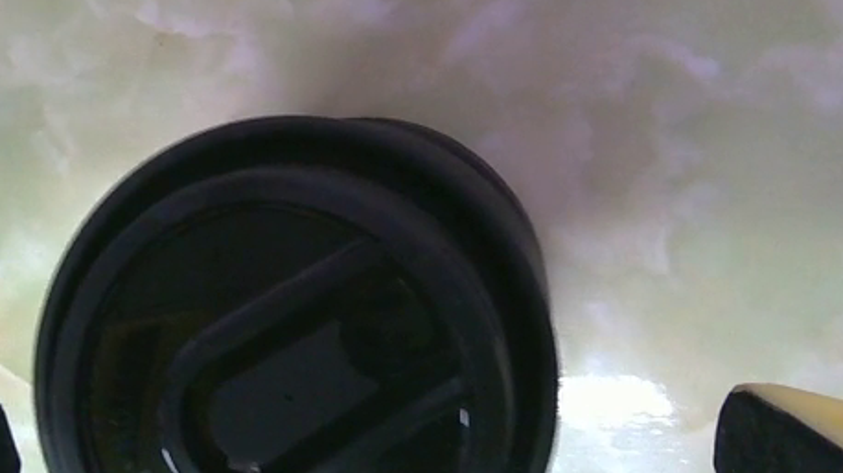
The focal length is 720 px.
The left/right displacement of the top lid seen at column 300, row 367 relative to the tool tip is 1 cm left.
Ignoring sideways offset, the top lid seen at column 300, row 367 is ahead of the fingertips along the tool axis by 2 cm.
